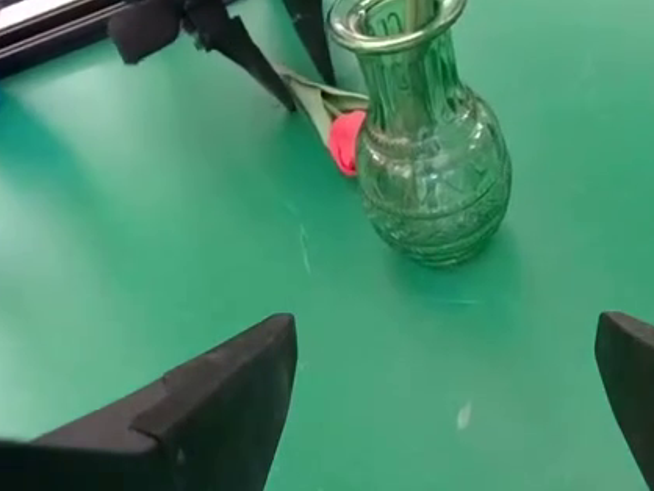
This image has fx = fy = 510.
**Operator here: in the gripper camera, should I jog up or down to aim at the green vase at pixel (432, 149)? Reply in plain English.**
Move up in the image.

**How much reach is still needed along the approach axis to get level with the green vase at pixel (432, 149)? [inches] Reply in plain English.**
4.4 inches.

